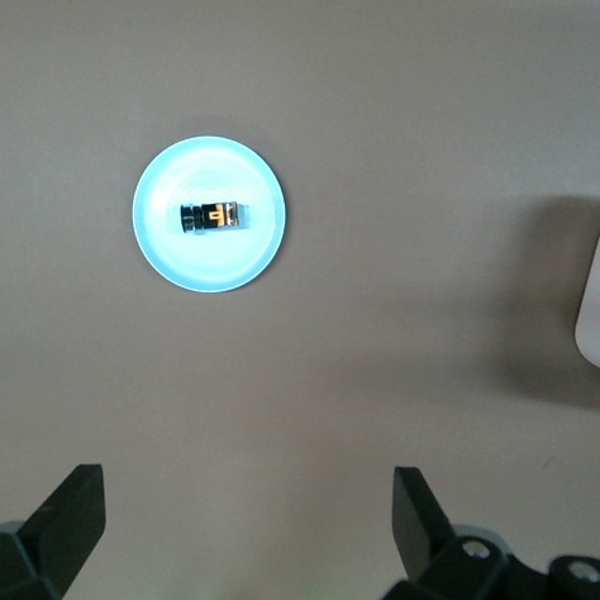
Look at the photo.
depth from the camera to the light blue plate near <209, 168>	0.591 m
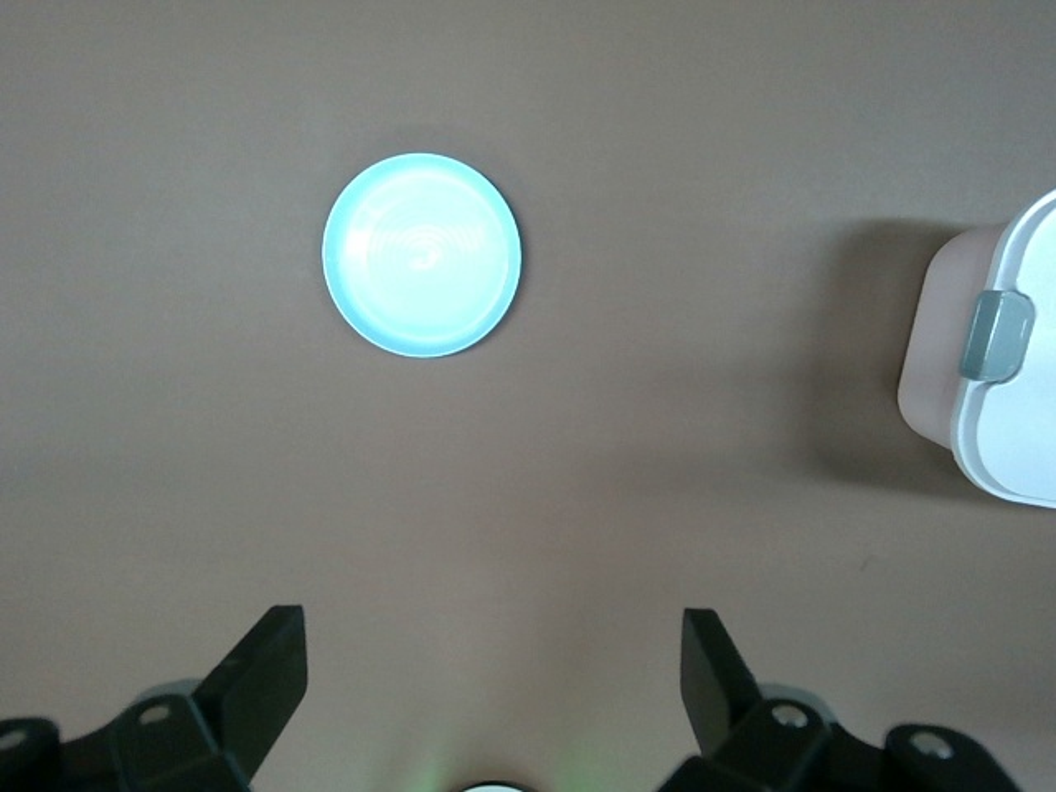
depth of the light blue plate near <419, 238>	0.598 m
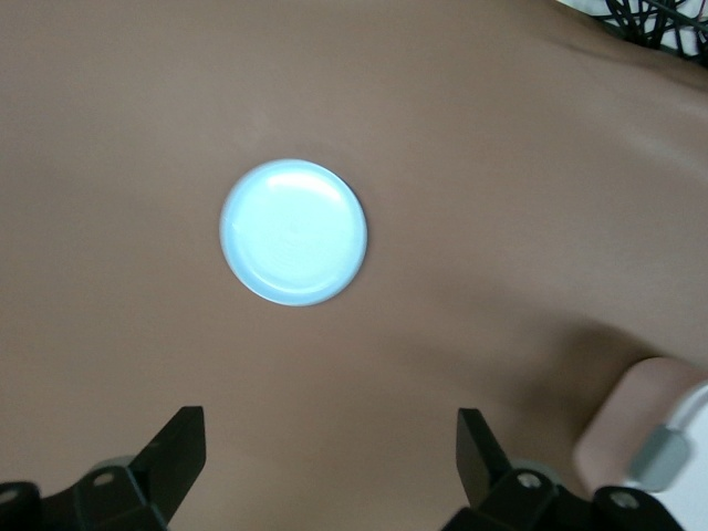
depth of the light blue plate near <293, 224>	0.559 m
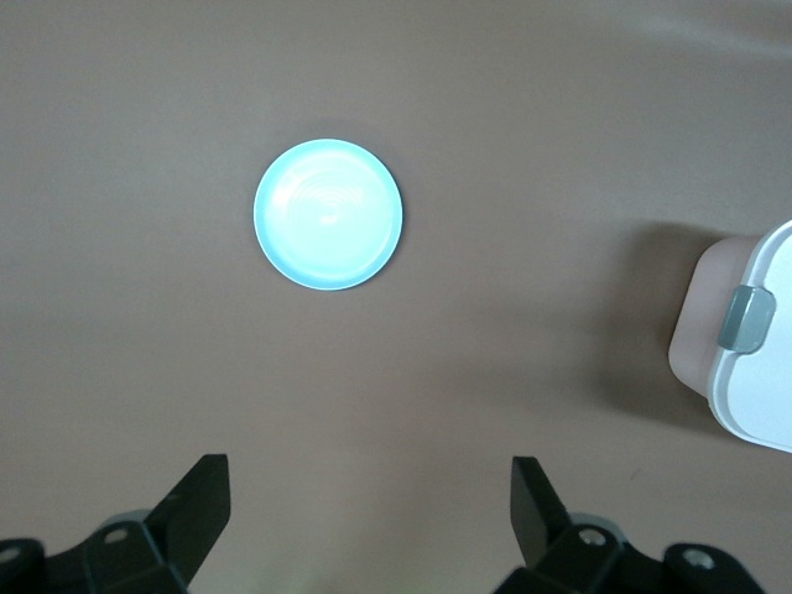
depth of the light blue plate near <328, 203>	0.603 m
